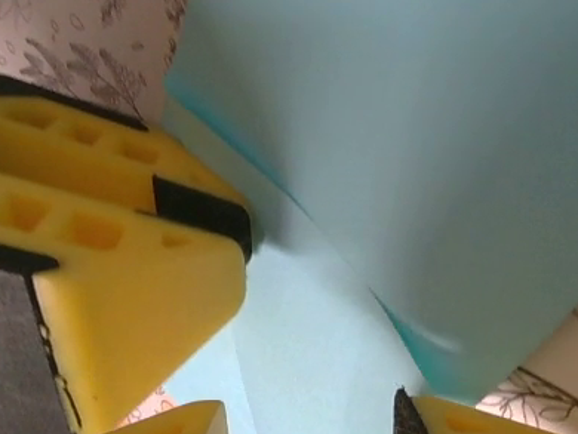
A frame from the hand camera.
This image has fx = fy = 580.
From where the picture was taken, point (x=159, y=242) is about 10.2 centimeters away.
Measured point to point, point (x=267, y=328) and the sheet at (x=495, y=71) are 8.2 centimeters apart.
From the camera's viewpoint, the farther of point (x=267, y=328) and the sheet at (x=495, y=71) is point (x=267, y=328).
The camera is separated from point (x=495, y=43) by 8.2 centimeters.
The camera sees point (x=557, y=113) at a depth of 7.9 centimeters.
